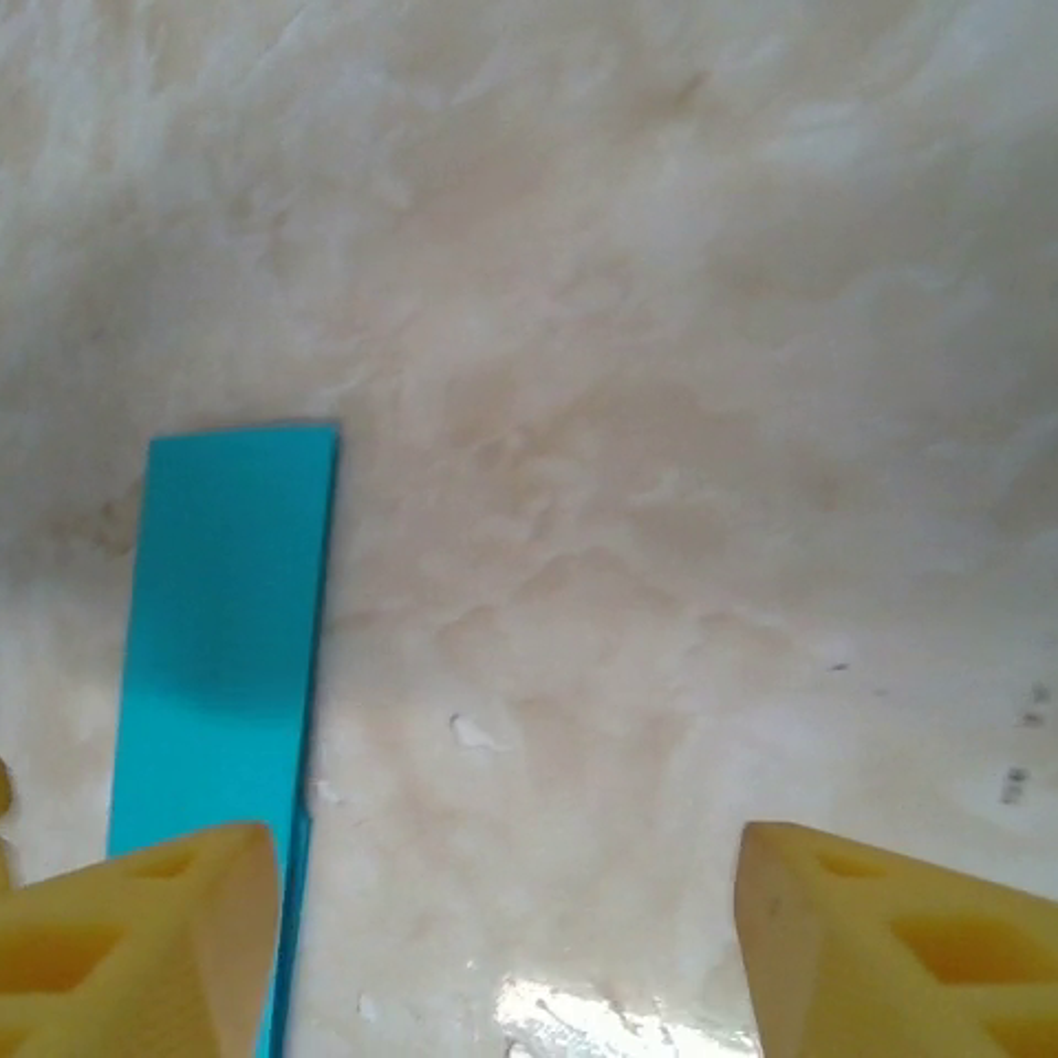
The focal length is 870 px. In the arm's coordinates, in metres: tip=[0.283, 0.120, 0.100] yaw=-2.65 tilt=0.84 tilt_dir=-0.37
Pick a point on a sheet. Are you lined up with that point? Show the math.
Sheet: pixel (228, 629)
Spot straight below the gripper: (784, 778)
Gap right in the image ≈ -0.168 m
Gap up in the image ≈ 0.033 m
Image right, in the arm's axes = (cos(yaw), sin(yaw)) = (cos(-2.65), sin(-2.65)) = (-0.882, -0.472)
Image up, in the arm's axes = (-sin(yaw), cos(yaw)) = (0.472, -0.882)
Move = gap right · image right + gap up · image up = -0.168 · (-0.882, -0.472) + 0.033 · (0.472, -0.882) = (0.164, 0.050) m
New position = tip + move = (0.283, 0.120) + (0.164, 0.050) = (0.447, 0.170) m
Distance to move = √(0.164² + 0.050²) = 0.171 m
Lined up (within 0.02 m)? 0.171 ≥ 0.02, so no
